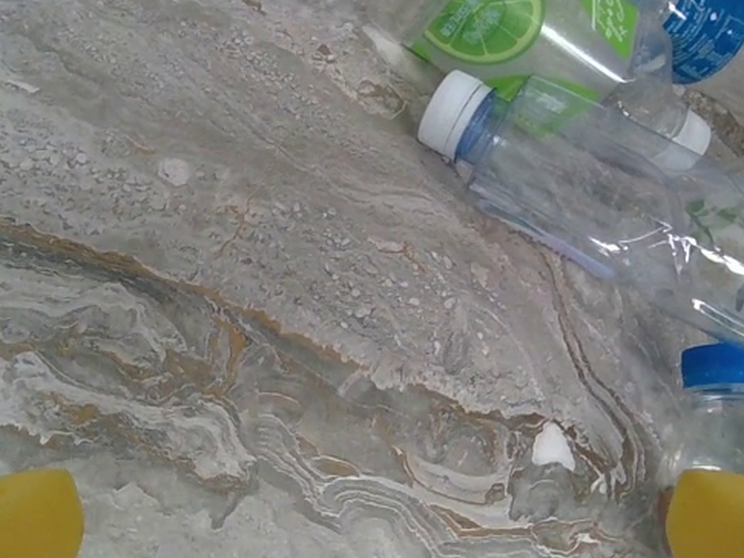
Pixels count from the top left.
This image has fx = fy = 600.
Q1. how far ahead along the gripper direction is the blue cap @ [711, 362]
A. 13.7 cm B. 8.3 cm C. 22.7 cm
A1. A

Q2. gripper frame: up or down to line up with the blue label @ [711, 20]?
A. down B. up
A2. B

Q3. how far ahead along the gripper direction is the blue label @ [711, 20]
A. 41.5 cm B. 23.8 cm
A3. B

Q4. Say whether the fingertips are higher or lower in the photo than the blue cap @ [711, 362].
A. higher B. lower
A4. B

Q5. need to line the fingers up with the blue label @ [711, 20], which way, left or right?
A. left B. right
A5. B

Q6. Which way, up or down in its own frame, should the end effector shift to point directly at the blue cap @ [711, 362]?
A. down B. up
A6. A

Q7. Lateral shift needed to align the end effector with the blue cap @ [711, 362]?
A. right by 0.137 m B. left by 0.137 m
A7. A

